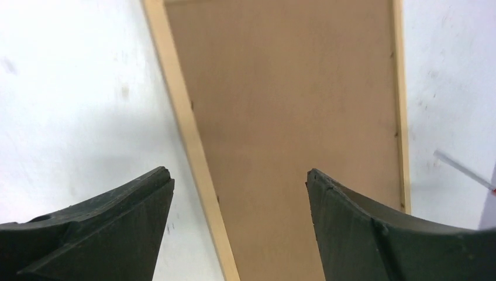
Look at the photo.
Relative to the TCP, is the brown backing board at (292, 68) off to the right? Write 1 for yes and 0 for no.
1
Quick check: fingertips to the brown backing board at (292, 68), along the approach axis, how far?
0.174m
